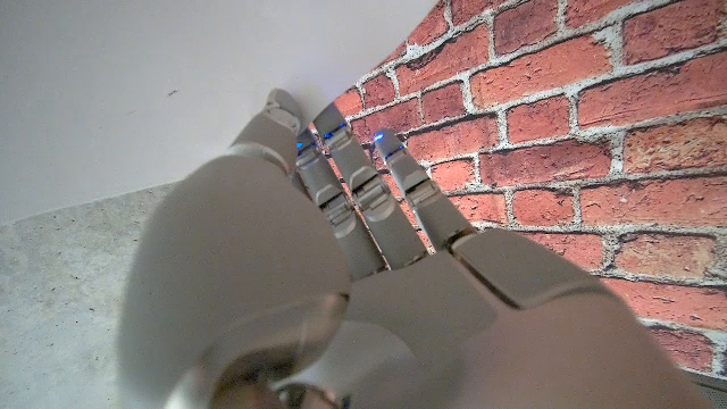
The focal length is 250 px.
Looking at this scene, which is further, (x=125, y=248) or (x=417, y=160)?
(x=125, y=248)

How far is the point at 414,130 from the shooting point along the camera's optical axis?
55.9cm

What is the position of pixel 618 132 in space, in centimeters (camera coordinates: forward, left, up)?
(36.4, -37.3, 10.3)

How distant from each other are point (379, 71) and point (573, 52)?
1.107 feet

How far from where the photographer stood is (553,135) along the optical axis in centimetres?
41.1

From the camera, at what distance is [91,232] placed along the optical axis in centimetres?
64.6

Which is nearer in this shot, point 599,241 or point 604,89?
point 604,89

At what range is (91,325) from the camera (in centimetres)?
65.0

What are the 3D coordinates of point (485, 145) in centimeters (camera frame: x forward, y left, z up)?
(48.0, -24.2, 11.2)

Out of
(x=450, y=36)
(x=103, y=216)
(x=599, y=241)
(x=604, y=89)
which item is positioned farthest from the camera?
(x=103, y=216)

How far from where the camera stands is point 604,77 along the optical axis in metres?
0.36

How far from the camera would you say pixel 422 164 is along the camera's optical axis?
56.7 cm

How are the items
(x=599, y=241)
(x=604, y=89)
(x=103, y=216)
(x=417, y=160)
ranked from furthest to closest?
(x=103, y=216)
(x=417, y=160)
(x=599, y=241)
(x=604, y=89)

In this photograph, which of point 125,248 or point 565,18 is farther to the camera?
point 125,248

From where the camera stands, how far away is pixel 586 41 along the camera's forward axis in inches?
14.21

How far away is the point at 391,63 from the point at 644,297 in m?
0.57

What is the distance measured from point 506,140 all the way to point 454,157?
9.6 cm

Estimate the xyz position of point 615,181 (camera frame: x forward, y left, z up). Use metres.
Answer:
(0.376, -0.380, 0.040)

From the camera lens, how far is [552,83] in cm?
39.5

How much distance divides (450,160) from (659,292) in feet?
1.17

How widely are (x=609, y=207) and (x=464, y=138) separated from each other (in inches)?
9.55

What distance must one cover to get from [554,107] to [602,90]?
5.5cm

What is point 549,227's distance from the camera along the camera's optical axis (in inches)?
17.34
